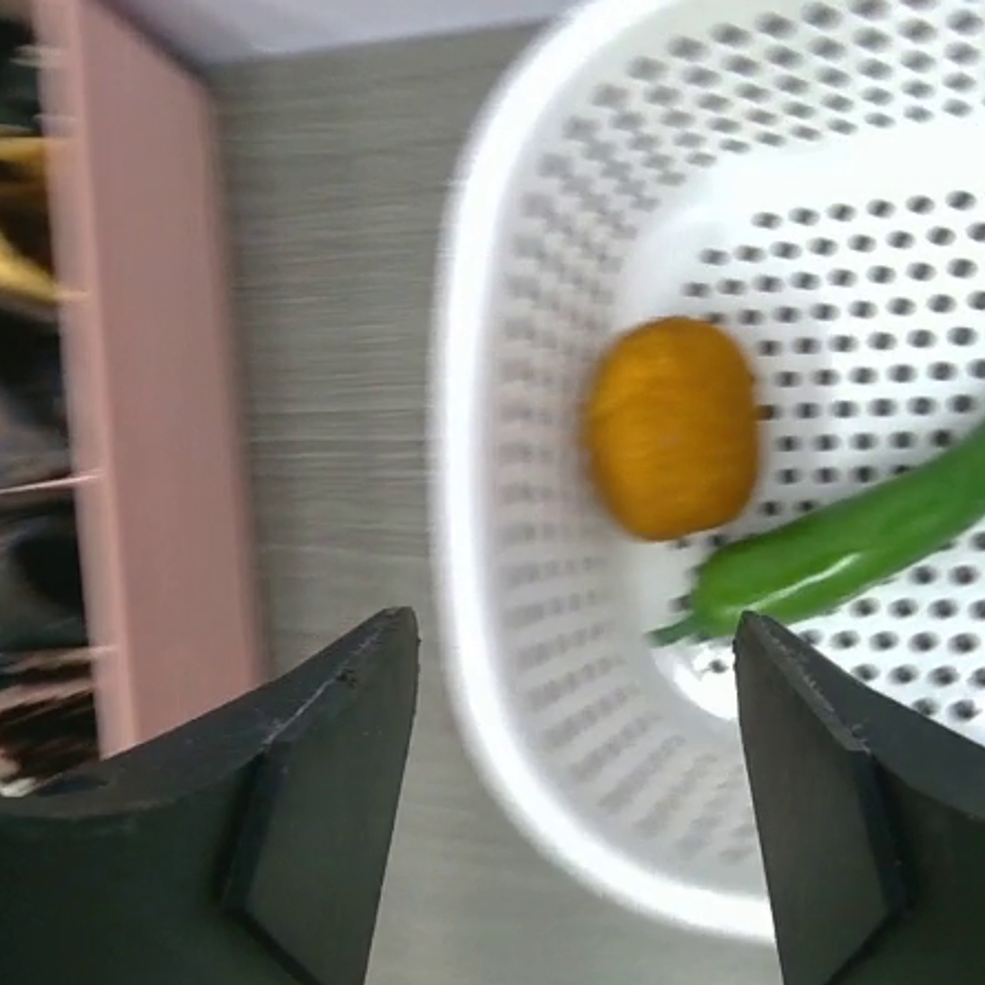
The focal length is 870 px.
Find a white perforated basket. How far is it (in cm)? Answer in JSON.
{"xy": [857, 182], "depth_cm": 28.1}
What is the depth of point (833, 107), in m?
0.261
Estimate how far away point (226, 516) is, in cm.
33.5
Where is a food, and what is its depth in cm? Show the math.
Position in the image: (669, 415)
Endpoints: (671, 319), (671, 538)
Apparent span = 538 - 319 = 219 px
Real span ~ 6.6 cm
Depth = focal length * real span / apparent span = 870 * 6.6 / 219 = 26.2 cm
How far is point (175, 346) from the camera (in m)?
0.316
